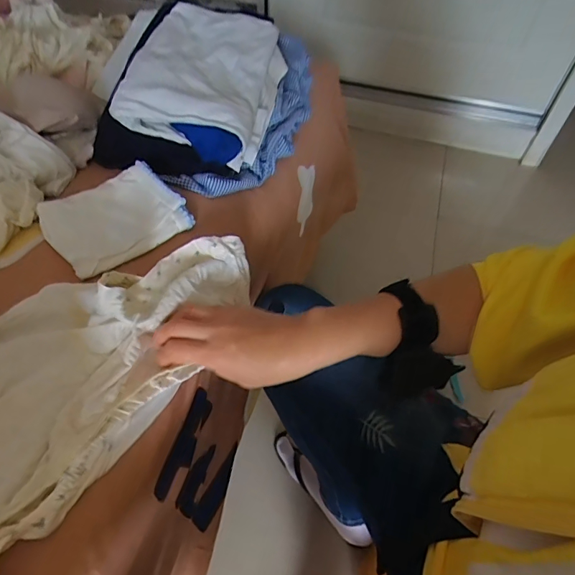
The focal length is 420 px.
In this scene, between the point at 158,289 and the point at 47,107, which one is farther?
the point at 47,107

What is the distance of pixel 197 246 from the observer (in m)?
0.448

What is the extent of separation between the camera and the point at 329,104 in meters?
0.807

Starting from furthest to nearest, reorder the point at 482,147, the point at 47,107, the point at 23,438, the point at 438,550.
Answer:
1. the point at 482,147
2. the point at 47,107
3. the point at 438,550
4. the point at 23,438

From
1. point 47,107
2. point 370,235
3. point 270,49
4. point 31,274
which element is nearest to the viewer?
point 31,274

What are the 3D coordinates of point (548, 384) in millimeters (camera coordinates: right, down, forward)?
(151, 56, 244)

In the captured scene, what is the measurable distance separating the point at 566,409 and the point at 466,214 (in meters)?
1.588

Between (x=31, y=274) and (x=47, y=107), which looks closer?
(x=31, y=274)

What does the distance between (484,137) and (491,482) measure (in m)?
1.322

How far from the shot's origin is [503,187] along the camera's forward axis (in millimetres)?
1568

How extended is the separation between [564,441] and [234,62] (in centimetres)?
54.2

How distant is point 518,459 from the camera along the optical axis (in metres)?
0.234

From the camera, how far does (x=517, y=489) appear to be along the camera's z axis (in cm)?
22.3

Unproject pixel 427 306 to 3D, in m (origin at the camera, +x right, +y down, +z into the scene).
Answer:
(0.130, 0.018, 0.393)

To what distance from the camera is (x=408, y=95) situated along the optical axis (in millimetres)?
1396

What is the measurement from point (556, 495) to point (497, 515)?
52 millimetres

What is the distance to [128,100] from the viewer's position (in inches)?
19.32

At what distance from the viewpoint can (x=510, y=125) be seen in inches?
51.14

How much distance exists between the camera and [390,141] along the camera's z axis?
4.853 ft

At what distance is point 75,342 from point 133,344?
0.164ft

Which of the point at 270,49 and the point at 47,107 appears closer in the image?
the point at 47,107

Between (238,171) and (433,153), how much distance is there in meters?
1.146

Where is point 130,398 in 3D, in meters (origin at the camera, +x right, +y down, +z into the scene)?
(-0.139, 0.098, 0.361)
